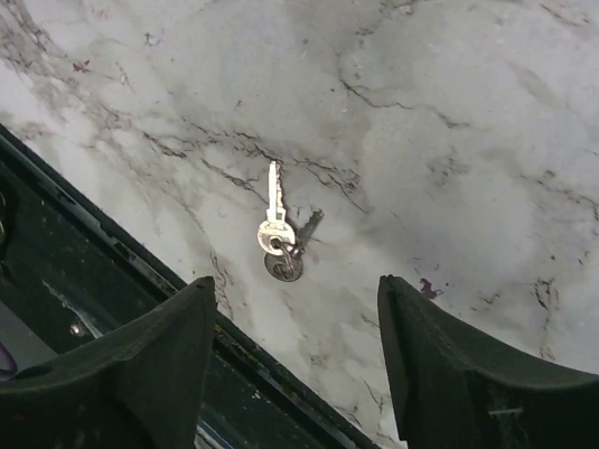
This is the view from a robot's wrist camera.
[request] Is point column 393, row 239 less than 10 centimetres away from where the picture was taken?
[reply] nope
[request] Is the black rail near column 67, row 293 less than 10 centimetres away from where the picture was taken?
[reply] nope
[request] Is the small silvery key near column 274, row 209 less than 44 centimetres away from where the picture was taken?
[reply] yep
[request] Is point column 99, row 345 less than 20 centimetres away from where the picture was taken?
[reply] yep
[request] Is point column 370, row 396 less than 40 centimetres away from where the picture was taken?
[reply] yep
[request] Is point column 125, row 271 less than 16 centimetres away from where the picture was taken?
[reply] nope
